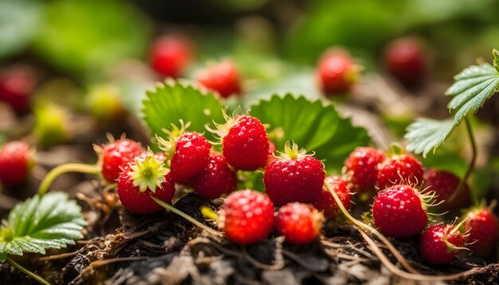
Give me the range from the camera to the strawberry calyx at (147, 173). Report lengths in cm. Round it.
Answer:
Approx. 18 centimeters.
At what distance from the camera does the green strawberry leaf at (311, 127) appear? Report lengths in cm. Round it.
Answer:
Approx. 21 centimeters.
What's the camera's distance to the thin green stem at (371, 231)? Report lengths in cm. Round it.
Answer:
Approx. 18 centimeters.
